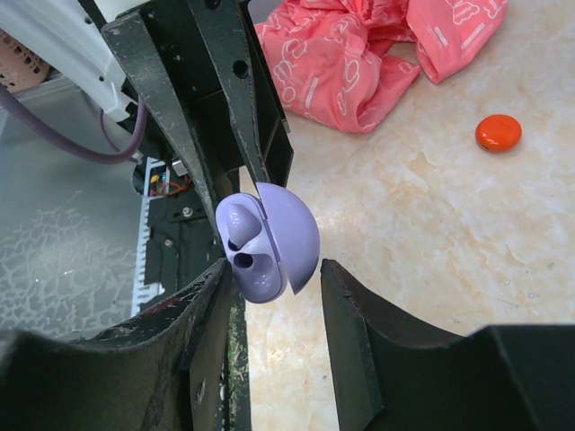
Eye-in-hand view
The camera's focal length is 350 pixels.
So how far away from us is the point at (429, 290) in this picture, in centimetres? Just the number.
38.3
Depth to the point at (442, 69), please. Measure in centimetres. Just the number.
46.2
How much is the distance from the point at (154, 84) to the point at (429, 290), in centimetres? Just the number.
33.9
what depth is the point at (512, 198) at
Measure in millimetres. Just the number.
399
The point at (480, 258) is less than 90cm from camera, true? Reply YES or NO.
YES
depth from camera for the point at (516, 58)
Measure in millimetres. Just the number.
472
